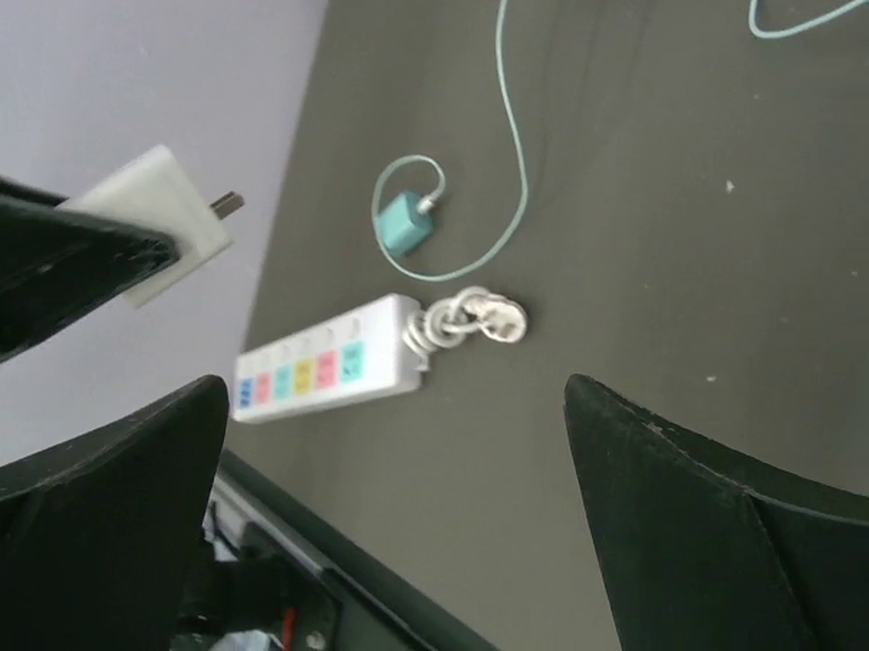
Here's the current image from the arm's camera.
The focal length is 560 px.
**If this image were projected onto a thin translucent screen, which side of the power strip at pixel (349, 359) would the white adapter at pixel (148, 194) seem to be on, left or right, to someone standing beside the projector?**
left

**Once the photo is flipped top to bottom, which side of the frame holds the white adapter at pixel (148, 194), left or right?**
left

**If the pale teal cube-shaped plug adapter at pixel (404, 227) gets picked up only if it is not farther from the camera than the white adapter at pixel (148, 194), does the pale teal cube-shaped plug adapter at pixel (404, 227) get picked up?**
no

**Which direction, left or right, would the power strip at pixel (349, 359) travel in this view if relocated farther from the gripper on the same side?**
left

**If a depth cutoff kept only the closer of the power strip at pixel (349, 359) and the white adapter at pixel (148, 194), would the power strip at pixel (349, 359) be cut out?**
yes

